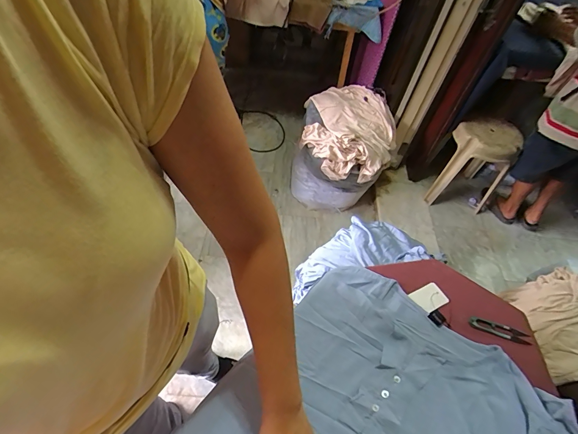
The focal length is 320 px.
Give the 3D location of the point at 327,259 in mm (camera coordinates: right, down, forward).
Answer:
(113, 124, 944)

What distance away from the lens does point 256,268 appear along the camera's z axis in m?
0.374

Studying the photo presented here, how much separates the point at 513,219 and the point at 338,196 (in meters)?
0.973

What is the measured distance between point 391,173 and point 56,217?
191.0 centimetres

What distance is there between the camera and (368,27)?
5.247 ft

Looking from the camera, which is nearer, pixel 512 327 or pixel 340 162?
pixel 512 327

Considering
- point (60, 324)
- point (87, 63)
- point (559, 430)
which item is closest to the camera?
point (87, 63)

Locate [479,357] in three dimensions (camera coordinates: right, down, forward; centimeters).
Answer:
(32.3, 23.8, 54.8)

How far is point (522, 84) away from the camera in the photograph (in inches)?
56.26

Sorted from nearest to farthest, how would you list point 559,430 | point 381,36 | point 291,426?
point 291,426 → point 559,430 → point 381,36

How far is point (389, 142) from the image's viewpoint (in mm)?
1541

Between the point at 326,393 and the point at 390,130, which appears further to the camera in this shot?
the point at 390,130

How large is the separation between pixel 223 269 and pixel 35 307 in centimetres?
126.6

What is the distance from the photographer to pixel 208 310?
0.598m

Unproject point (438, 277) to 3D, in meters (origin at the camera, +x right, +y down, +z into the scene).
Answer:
(0.296, 0.120, 0.638)

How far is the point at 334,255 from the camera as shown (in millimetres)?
959

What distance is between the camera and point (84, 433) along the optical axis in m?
0.329

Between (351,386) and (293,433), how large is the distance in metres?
0.151

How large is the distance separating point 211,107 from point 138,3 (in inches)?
3.28

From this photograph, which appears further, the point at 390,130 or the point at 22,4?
the point at 390,130

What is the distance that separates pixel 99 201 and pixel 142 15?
0.120 m

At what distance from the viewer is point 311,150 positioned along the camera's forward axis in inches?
60.41

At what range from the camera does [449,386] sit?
515 mm
